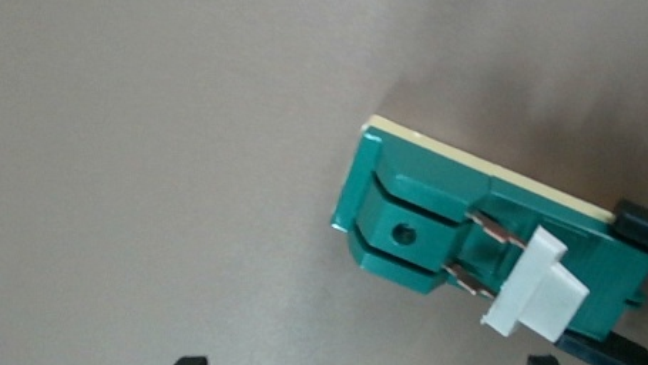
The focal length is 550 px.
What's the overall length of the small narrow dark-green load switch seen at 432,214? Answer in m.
0.118m end to end.
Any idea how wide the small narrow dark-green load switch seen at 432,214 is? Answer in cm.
My estimate is 5.0cm.
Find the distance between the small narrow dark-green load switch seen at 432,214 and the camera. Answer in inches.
It's roughly 7.5in from the lens.
